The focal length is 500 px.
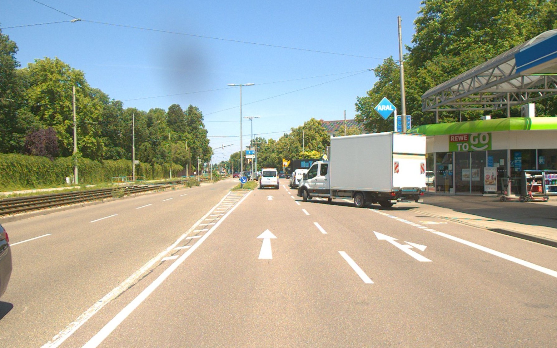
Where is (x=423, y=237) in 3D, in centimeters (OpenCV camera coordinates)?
(364, 150, 1264)

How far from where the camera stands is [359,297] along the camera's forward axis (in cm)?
641

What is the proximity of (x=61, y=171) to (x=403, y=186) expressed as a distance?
4117 cm

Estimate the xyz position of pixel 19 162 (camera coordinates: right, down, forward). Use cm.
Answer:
(-2215, -92, 4316)

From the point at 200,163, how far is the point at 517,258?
195 ft

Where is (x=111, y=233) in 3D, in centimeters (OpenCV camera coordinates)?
(-437, 149, 1322)

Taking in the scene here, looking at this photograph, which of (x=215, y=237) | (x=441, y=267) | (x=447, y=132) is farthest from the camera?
(x=447, y=132)

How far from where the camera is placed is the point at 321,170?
26905 mm

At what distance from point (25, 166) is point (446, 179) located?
115ft

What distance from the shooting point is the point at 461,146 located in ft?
94.3

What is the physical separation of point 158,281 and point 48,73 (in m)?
62.4

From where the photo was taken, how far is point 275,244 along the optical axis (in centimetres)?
1109

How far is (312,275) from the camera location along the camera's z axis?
776cm

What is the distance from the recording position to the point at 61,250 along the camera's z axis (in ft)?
34.5

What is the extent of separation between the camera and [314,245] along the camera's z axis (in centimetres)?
1091

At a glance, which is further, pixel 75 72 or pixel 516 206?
pixel 75 72

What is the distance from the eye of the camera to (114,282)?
7.12 metres

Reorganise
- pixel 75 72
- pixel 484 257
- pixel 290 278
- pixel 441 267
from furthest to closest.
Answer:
1. pixel 75 72
2. pixel 484 257
3. pixel 441 267
4. pixel 290 278

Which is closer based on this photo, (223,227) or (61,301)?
(61,301)

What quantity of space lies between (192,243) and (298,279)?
434 centimetres

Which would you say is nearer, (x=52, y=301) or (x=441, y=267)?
(x=52, y=301)

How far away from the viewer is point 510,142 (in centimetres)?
2694

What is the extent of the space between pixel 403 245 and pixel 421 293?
452cm
